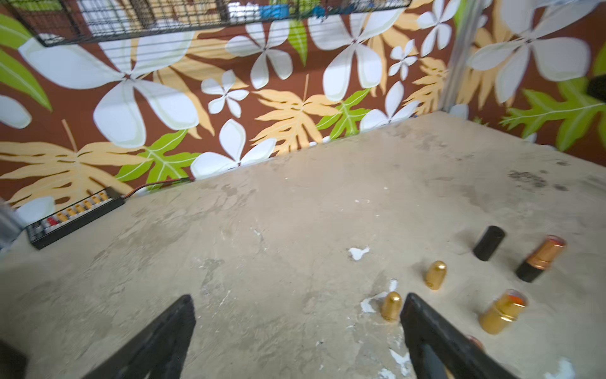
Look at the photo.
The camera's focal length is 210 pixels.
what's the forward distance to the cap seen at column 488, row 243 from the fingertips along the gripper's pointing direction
16 cm.
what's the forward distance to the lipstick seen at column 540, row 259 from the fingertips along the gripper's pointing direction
13 cm.
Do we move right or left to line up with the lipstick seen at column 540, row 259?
Right.
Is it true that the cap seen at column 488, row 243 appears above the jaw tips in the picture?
Yes.
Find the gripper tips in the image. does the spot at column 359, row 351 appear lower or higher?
Lower.
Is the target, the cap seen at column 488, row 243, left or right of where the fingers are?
Right.
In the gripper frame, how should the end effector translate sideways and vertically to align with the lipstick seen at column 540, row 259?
Right: 29 cm, down: 10 cm.
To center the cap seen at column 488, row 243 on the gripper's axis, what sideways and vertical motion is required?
Right: 25 cm, down: 10 cm.
